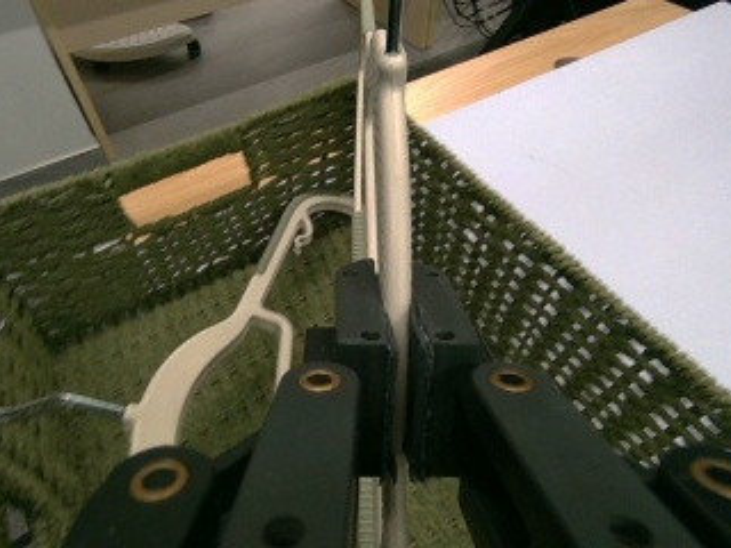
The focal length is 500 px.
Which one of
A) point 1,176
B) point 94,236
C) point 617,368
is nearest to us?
point 617,368

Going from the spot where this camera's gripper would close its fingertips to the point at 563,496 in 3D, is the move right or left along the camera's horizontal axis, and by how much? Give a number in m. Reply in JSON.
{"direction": "right", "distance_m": 0.017}

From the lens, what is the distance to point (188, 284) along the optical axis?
358mm

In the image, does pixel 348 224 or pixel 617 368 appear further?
pixel 348 224

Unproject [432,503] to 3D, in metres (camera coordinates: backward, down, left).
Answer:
(-0.275, 0.126, -0.037)

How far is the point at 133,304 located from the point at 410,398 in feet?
1.022

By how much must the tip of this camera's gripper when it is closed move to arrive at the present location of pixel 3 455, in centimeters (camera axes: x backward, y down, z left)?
(-7.3, 6.5, 14.6)

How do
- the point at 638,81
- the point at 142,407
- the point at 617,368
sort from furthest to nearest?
1. the point at 638,81
2. the point at 617,368
3. the point at 142,407

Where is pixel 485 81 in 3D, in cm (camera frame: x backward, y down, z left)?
(-58.5, -22.5, -13.9)

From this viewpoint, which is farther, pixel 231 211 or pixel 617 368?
pixel 231 211

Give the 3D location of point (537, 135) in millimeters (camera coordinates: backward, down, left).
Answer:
(-489, -134, -166)

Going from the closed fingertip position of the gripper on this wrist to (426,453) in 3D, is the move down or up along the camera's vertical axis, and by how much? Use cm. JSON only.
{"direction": "down", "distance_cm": 2.2}

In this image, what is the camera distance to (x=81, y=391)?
30.7 cm

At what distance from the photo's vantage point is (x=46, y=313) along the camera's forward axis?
30.9 cm

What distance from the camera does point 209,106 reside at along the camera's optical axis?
1.571m

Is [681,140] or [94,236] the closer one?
[94,236]

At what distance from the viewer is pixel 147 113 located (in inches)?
61.07

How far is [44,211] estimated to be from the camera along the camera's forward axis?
0.264 metres

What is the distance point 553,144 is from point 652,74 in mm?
187

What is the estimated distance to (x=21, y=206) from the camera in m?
0.256

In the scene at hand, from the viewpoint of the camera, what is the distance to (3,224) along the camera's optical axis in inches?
10.10

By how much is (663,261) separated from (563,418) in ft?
1.267

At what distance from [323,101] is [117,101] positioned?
1558 mm

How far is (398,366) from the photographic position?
0.087 meters

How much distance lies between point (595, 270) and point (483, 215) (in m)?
0.162

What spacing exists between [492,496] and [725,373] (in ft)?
1.122

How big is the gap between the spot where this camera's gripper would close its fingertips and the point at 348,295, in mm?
22
